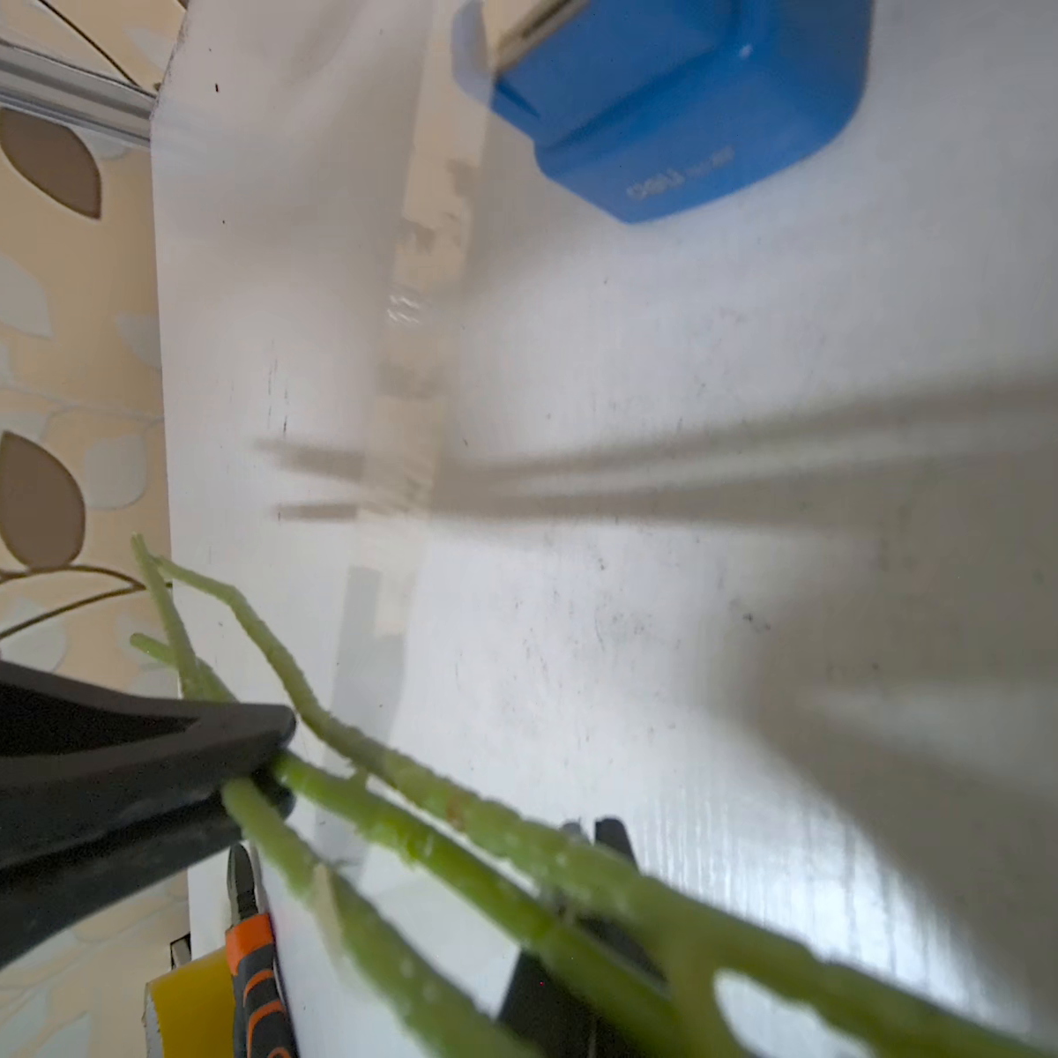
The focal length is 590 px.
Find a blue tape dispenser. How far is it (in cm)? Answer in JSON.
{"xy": [670, 100], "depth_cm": 8.5}
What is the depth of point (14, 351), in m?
0.519
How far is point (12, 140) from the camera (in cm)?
51.8
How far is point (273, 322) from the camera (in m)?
0.284
